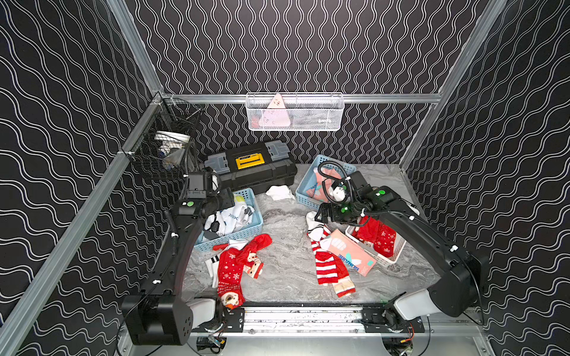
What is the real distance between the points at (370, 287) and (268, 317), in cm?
39.2
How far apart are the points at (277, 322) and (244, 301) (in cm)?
13.7
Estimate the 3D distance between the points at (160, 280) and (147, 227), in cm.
54.7
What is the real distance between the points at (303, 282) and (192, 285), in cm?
42.3
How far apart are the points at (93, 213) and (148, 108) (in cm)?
48.5
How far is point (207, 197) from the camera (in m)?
0.649
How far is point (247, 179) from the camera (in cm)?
98.8
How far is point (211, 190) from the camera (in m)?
0.636
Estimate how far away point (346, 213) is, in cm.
68.0
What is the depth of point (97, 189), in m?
0.622
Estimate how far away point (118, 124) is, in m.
0.720
